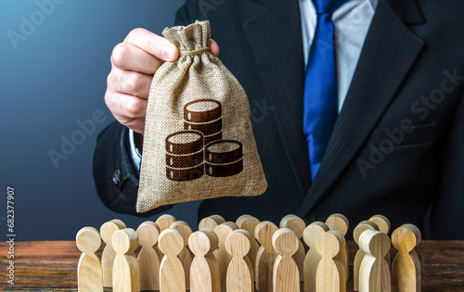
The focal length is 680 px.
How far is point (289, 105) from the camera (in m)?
0.868
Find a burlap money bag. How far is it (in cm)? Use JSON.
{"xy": [196, 129], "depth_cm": 60.2}
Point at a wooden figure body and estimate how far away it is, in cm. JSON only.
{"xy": [109, 249], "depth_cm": 60.5}
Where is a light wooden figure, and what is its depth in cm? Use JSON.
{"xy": [342, 229], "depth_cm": 61.5}
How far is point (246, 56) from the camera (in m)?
0.918
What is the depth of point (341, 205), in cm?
88.7
